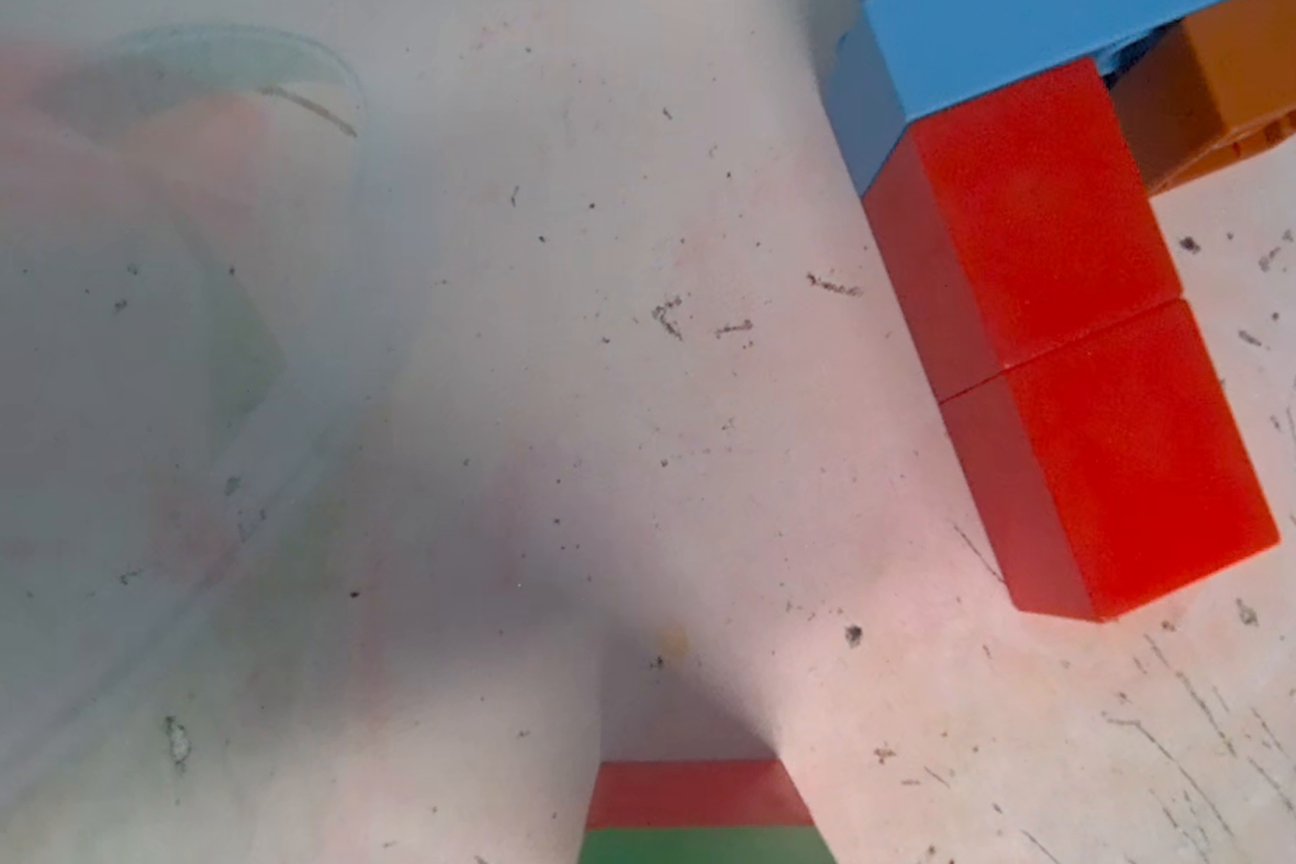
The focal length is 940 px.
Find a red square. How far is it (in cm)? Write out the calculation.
Location: (1007, 209)
Endpoints: (965, 104), (1062, 346)
Size in the image = √((1062 - 965)² + (346 - 104)²) = 261 px
Actual size ≈ 3.7 cm
Depth = focal length · actual size / size in the image = 940 · 3.7 / 261 = 13.3 cm
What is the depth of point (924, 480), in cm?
16.9
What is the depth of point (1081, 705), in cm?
16.9
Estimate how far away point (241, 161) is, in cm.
16.4
